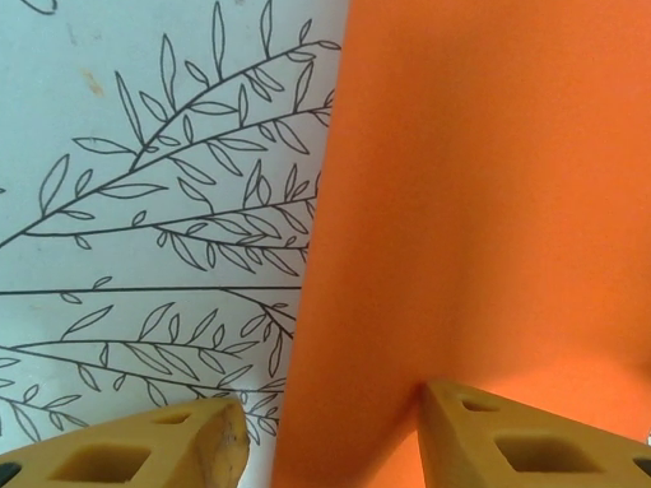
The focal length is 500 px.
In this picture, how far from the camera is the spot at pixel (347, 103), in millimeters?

73 millimeters

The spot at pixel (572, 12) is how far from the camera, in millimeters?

75 millimeters

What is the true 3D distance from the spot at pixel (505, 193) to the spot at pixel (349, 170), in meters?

0.028 meters

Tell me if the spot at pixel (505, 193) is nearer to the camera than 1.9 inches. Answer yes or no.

no

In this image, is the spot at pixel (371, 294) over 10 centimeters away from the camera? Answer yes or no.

no

